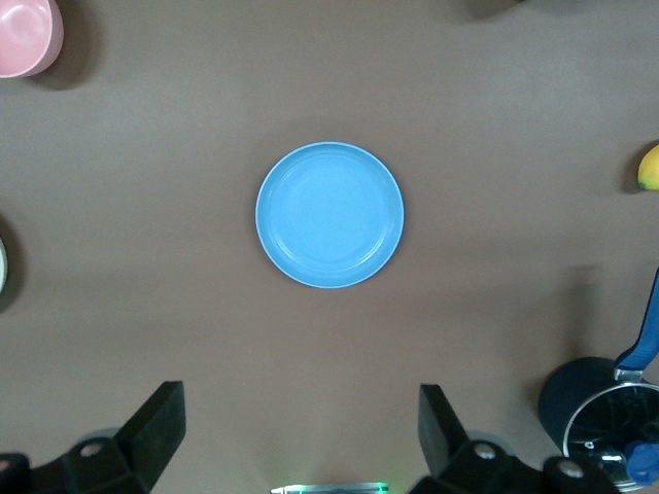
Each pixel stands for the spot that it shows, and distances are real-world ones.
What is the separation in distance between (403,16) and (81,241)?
1.753ft

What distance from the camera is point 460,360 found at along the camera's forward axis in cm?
60.2

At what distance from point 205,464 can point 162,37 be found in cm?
63.9

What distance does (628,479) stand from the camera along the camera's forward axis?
1.776 feet

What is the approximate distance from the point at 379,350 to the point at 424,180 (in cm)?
25.8

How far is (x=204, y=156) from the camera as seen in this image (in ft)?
1.772

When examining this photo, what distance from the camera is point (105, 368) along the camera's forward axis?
60.8 cm

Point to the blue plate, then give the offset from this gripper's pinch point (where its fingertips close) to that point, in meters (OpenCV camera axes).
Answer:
(330,215), offset (0.008, -0.105, 0.388)

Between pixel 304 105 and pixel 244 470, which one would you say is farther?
pixel 244 470

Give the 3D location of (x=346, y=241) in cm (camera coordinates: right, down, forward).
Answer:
(2.0, -1.0, 55.8)

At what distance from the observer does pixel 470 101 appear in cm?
52.3

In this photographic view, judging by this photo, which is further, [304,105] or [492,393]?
[492,393]

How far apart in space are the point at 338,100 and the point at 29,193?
448 millimetres

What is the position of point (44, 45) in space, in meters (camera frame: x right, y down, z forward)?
(-0.370, -0.261, 0.508)

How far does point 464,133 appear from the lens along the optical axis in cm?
53.2

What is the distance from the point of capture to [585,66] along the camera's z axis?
51.2cm

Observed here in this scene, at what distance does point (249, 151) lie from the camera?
538 mm
